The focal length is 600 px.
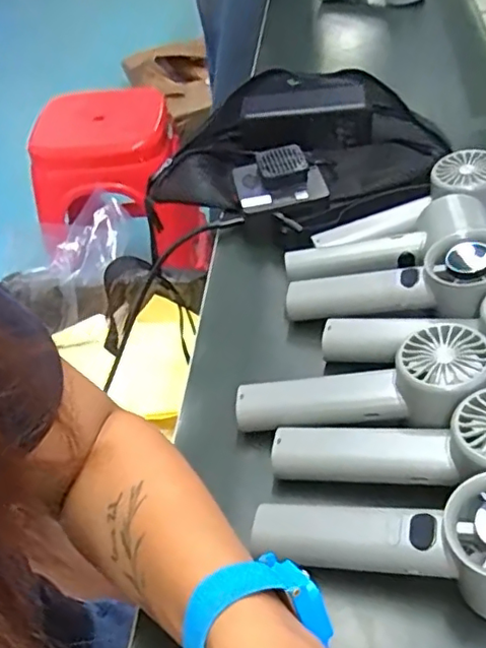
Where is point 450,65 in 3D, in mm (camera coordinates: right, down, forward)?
(275, -337, 827)

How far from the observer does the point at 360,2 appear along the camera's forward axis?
995mm

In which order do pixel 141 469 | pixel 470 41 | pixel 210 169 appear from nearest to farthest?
pixel 141 469 < pixel 210 169 < pixel 470 41

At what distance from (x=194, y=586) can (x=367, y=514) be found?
118 mm

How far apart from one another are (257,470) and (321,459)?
0.054 meters

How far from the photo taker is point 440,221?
457 millimetres

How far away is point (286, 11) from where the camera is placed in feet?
3.846

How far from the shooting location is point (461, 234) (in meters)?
0.425

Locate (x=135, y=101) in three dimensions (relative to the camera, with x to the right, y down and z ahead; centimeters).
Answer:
(-24.6, -50.6, 144.8)

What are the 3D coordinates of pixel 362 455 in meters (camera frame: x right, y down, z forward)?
(0.070, 0.077, 0.343)

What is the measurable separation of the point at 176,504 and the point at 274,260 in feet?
1.013

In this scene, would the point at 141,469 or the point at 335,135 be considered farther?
the point at 335,135

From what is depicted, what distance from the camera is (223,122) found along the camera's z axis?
0.660 m

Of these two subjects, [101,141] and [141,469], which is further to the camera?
[101,141]

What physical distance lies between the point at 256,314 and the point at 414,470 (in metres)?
0.211

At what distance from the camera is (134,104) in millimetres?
1441

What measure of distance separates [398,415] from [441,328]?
5.9cm

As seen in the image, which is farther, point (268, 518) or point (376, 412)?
point (376, 412)

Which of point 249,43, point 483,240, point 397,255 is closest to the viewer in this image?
point 483,240

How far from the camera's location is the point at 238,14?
1.288 metres

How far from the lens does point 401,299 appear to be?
427 mm

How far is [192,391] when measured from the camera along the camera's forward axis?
0.431 meters

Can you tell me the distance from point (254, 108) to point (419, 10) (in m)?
0.448
